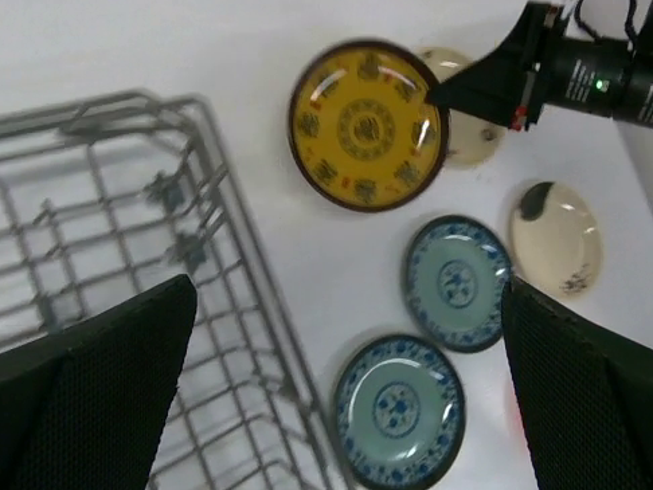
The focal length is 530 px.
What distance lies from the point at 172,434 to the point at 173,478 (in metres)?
0.034

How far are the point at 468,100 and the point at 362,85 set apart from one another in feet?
0.307

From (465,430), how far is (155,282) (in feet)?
1.106

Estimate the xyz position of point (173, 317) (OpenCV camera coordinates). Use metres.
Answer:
(-0.038, 0.018, 0.135)

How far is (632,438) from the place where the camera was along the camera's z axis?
7.1 cm

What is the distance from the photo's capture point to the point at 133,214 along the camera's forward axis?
45.8 cm

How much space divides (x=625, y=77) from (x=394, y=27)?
0.304 m

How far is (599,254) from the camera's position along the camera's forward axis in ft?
2.180

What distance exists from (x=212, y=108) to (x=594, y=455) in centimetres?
47.5

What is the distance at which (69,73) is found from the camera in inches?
18.06

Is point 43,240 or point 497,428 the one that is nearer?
point 43,240

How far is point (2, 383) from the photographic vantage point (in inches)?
3.10

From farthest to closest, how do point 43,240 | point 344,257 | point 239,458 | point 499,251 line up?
point 499,251 > point 344,257 > point 239,458 > point 43,240

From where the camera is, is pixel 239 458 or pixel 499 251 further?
pixel 499 251

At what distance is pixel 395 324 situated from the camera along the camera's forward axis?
541 millimetres

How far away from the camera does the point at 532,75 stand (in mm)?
395

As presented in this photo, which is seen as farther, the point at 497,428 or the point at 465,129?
the point at 465,129

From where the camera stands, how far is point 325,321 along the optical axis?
1.679ft

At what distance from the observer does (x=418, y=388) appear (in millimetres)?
535

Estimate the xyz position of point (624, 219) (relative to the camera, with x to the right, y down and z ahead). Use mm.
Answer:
(419, -36, 711)

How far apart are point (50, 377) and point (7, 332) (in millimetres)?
381

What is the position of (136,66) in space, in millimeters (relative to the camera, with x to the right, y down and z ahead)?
(-171, -162, 482)

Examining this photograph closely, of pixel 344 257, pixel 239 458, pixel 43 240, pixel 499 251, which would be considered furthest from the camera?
pixel 499 251
